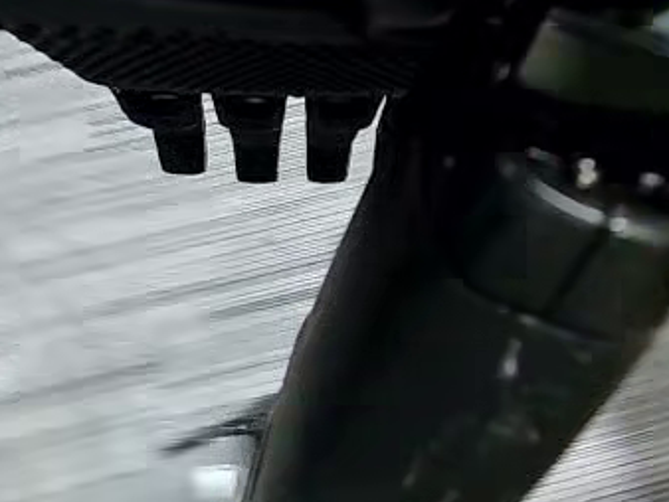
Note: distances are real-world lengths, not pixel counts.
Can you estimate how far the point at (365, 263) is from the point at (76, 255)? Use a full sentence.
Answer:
The point at (76, 255) and the point at (365, 263) sit about 59.8 centimeters from each other.
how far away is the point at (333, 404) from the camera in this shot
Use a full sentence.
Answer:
Relative to the camera, the point at (333, 404) sits at a depth of 7.2 centimeters.
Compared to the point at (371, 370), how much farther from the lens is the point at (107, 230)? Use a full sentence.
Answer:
The extra depth of the point at (107, 230) over the point at (371, 370) is 54.5 centimeters.
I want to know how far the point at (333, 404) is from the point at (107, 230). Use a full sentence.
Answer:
distance from the point at (333, 404) to the point at (107, 230) is roughly 58.8 centimeters
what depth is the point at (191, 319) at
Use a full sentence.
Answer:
From the viewpoint of this photo, the point at (191, 319) is 59.1 centimeters away.
